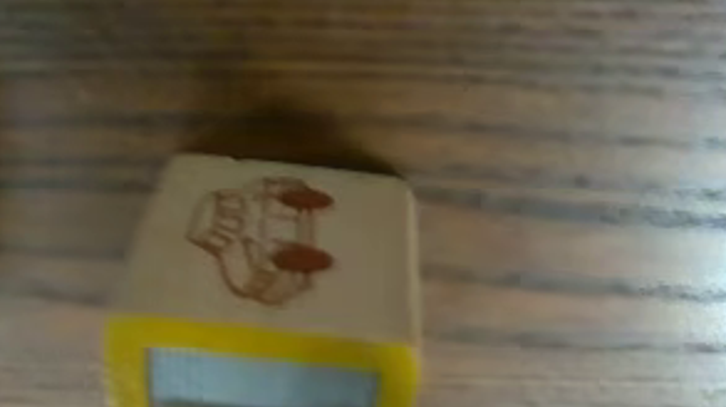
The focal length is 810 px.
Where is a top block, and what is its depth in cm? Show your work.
Location: (266, 318)
Endpoints: (107, 328), (418, 359)
Span in the image = sqrt((418 - 107)**2 + (359 - 328)**2) = 313 px
True span ~ 2.9 cm
Depth = focal length * true span / span in the image = 810 * 2.9 / 313 = 7.5 cm
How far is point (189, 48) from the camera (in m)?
0.089
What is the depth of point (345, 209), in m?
0.091
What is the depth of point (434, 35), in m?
0.087
